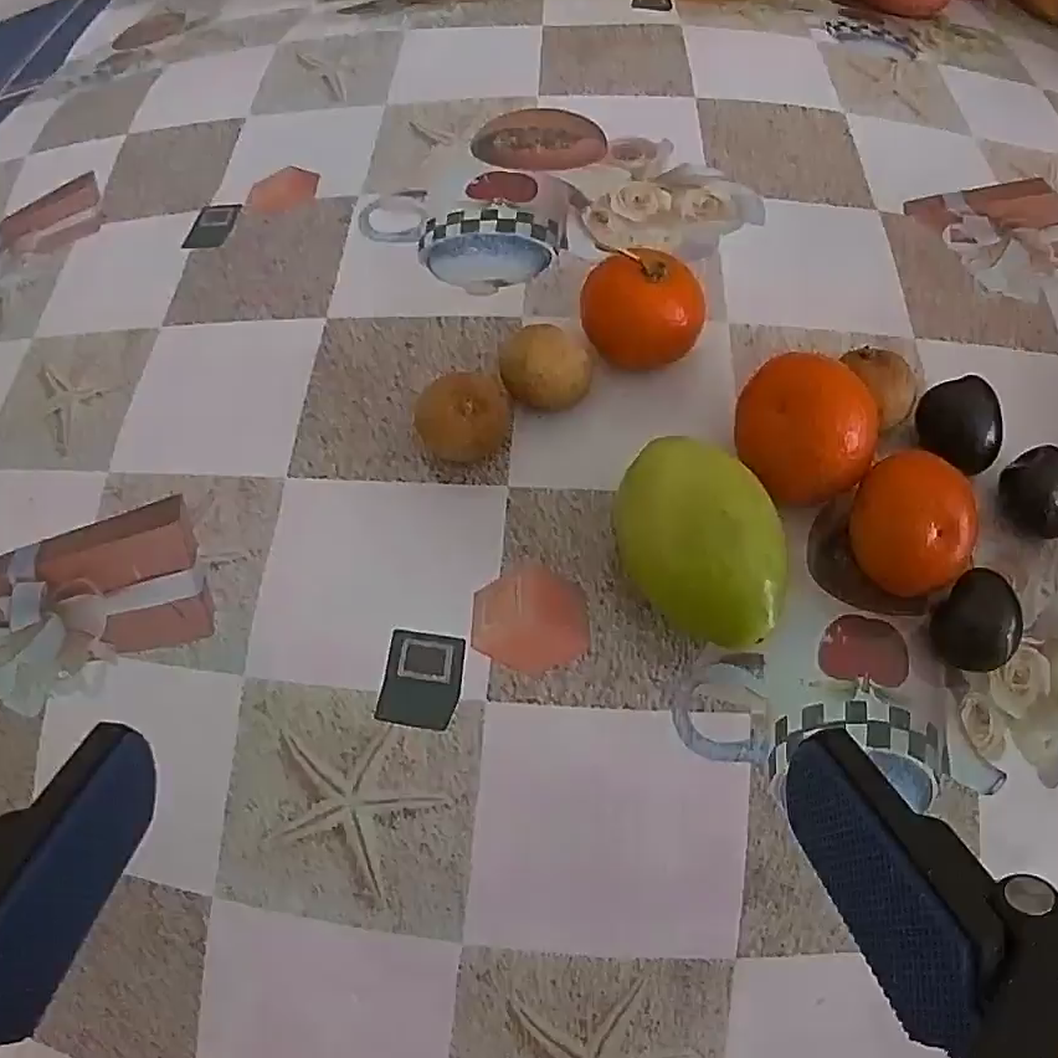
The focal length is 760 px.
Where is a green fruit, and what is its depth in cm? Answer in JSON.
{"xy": [702, 548], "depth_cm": 16.6}
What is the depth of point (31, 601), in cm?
21.9
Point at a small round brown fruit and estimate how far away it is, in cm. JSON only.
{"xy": [461, 412], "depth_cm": 20.3}
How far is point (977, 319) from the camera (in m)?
0.22
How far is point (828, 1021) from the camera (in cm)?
13.9
